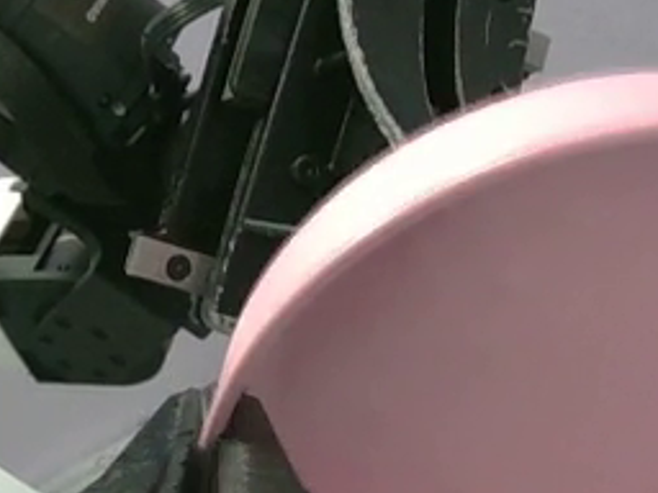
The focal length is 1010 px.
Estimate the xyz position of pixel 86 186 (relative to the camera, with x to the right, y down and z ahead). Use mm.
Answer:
(-74, -18, 304)

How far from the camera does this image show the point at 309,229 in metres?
0.131

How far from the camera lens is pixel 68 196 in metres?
0.314

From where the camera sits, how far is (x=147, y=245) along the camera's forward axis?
0.228 meters

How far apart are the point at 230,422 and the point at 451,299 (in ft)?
0.116

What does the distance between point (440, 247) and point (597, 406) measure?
0.144 feet

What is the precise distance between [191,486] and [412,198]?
1.56 inches

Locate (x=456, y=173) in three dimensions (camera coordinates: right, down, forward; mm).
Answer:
(13, -8, 110)

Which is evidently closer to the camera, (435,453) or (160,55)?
(435,453)

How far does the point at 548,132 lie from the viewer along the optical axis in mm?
108

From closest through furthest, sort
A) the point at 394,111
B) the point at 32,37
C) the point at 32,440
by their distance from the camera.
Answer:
1. the point at 394,111
2. the point at 32,37
3. the point at 32,440

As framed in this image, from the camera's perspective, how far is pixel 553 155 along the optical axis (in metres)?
0.107

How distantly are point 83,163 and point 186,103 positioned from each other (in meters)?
0.036

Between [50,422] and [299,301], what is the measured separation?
836mm

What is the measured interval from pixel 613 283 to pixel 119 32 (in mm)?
186

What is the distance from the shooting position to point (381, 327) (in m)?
0.141

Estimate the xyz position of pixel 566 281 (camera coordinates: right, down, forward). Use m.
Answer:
(0.032, 0.005, 0.142)

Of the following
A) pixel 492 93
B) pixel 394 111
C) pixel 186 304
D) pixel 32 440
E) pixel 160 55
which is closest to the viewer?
pixel 394 111

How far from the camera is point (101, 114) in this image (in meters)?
0.285

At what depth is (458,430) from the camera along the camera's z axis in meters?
0.157

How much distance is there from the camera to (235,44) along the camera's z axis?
0.233 m

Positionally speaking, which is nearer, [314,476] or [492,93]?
[314,476]

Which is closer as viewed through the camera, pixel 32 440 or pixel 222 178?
pixel 222 178
